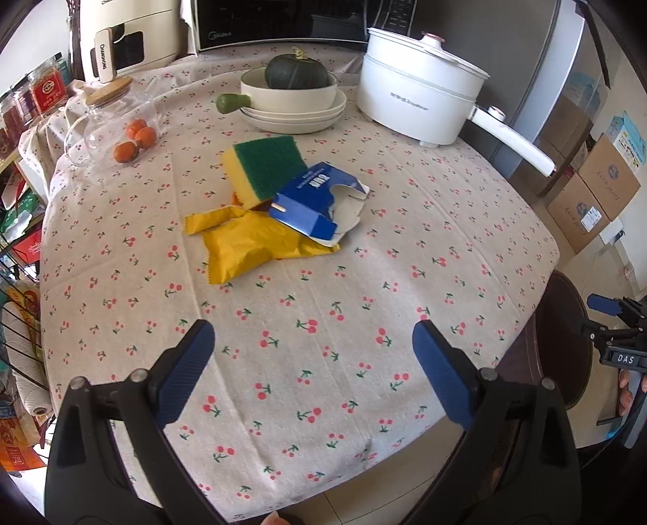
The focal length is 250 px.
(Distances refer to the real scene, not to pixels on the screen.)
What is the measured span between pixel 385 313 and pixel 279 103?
0.939 feet

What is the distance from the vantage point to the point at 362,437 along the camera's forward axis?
0.477 feet

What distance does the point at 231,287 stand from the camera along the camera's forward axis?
0.210m

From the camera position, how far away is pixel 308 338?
0.636 ft

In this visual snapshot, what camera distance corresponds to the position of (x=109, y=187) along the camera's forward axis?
260 mm

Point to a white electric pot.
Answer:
(420, 105)

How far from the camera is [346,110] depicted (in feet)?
1.353

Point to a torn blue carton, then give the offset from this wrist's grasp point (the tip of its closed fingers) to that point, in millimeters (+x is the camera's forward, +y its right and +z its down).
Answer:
(319, 201), offset (95, 6, -83)

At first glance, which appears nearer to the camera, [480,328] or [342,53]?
[480,328]

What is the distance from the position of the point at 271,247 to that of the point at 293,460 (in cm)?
17.6

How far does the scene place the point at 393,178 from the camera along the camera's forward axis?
1.004 feet

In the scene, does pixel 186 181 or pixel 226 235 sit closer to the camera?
pixel 226 235

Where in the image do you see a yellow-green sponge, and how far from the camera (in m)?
[266,165], 0.218 m

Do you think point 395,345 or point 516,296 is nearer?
point 395,345

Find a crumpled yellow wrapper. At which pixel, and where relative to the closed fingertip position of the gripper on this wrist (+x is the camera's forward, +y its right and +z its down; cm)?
(251, 246), offset (7.4, -5.1, -4.1)

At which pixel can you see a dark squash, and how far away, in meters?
(297, 72), 0.281 meters

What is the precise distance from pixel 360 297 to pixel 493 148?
0.557 m

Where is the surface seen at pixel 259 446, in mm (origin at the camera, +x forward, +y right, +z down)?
(141, -39, 143)

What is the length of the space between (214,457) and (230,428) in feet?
0.102

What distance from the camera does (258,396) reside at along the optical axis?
0.164 m

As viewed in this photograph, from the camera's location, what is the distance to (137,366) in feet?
0.518

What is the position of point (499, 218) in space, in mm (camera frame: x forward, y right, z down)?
(296, 283, -54)

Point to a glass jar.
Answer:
[117, 125]
